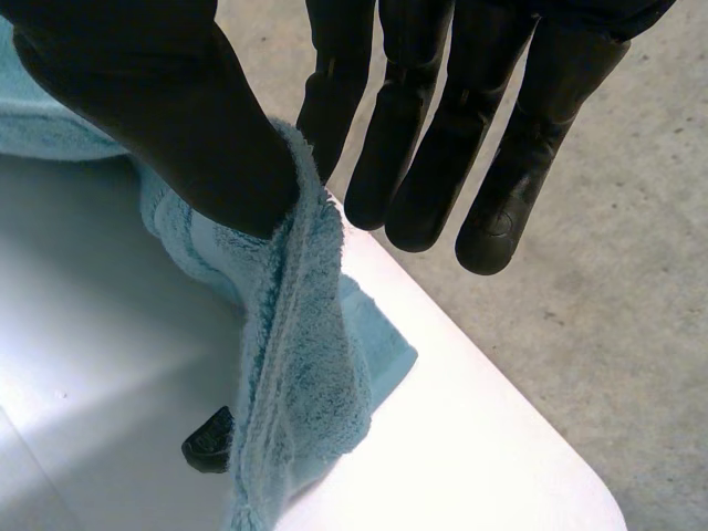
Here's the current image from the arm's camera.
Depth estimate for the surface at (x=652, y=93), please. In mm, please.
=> 518 millimetres
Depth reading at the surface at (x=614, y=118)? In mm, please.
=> 537 millimetres
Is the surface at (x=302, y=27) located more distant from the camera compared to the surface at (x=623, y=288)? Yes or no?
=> yes
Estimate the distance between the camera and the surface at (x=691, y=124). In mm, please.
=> 508 millimetres
